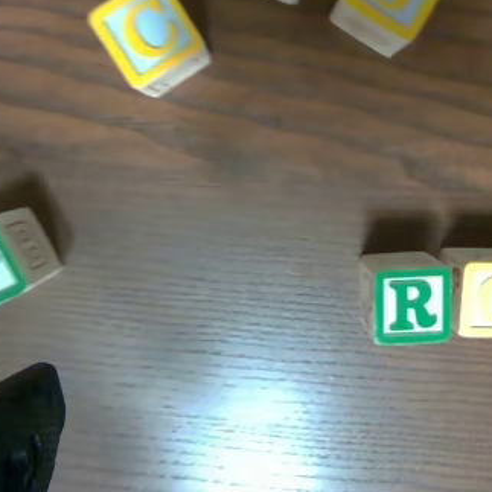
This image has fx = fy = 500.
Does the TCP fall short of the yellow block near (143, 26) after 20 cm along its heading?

no

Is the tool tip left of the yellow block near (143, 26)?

no

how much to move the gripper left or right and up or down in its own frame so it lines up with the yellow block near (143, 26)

left by 5.2 cm; up by 5.7 cm

